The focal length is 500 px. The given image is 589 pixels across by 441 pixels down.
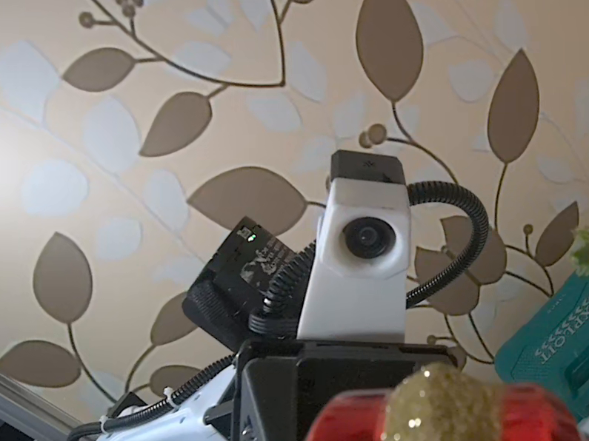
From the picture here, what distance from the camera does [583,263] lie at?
5.41 inches

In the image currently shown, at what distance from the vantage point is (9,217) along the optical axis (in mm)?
807

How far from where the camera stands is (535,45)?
72.0 cm

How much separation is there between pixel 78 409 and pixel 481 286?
0.654 meters

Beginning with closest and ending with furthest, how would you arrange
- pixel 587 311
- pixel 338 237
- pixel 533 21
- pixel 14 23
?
pixel 338 237, pixel 587 311, pixel 533 21, pixel 14 23

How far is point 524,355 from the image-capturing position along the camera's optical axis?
67.6 cm

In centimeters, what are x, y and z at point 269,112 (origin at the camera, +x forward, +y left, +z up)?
(76.2, 2.5, 14.0)

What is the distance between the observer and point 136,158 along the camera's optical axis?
30.91 inches

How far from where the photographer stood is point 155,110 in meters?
0.773

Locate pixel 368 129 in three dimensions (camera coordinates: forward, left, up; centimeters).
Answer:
(75.6, -11.5, 12.4)

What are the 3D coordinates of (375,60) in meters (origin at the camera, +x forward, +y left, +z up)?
(0.741, -0.122, 0.213)

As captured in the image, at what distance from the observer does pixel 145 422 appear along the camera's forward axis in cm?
44.1

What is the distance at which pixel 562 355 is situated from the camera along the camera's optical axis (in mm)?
600

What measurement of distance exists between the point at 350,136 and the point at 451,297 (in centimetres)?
28.9

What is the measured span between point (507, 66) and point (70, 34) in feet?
1.930

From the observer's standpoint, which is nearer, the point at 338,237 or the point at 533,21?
the point at 338,237

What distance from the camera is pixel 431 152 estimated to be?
0.753 m

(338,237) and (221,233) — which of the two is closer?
(338,237)

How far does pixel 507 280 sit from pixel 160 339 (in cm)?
55.5

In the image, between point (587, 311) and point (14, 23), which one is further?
point (14, 23)

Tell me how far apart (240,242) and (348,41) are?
0.489 metres

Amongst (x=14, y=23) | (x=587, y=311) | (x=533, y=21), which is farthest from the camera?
(x=14, y=23)

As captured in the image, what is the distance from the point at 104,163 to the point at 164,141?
8.5 cm
